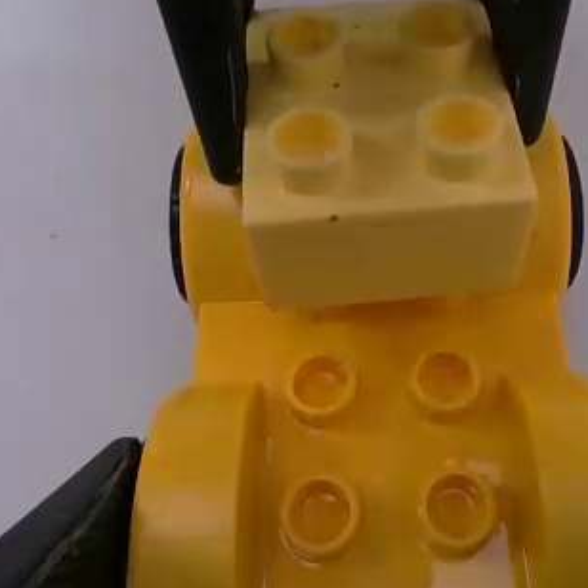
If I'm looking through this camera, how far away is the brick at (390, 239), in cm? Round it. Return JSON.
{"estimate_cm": 8}
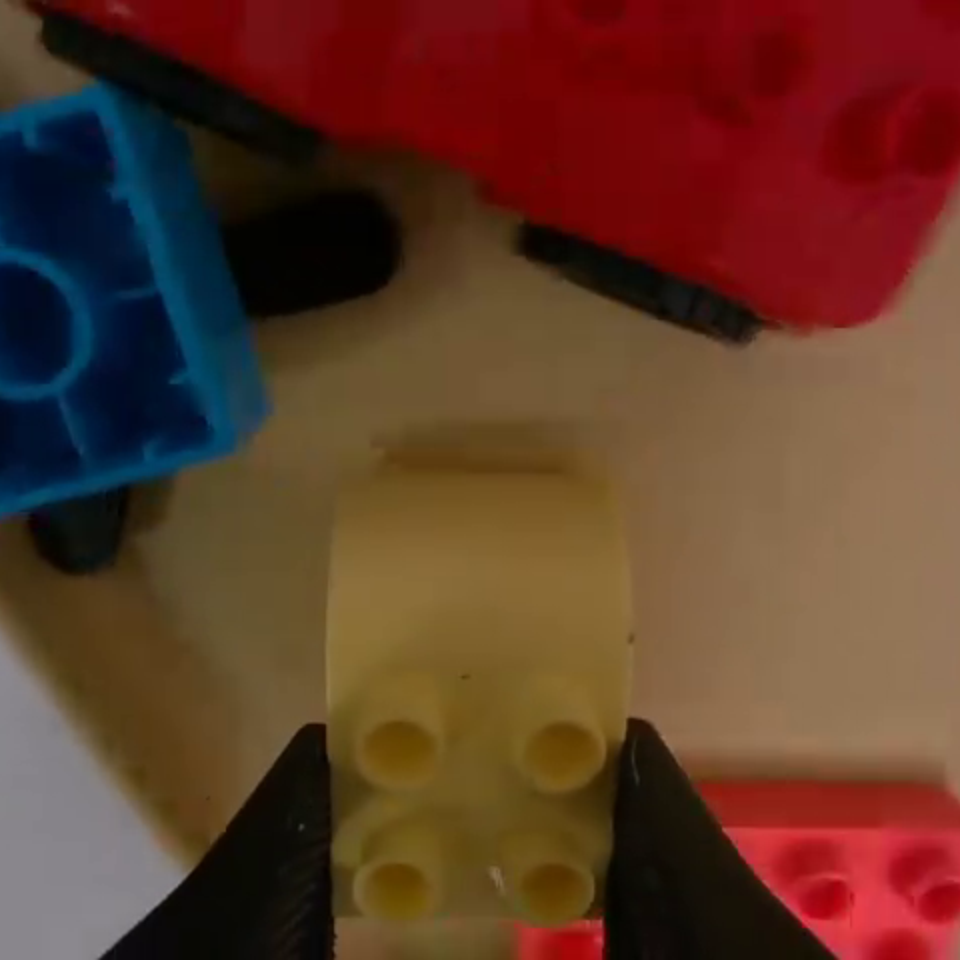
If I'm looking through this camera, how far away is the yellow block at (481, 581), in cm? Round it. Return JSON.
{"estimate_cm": 8}
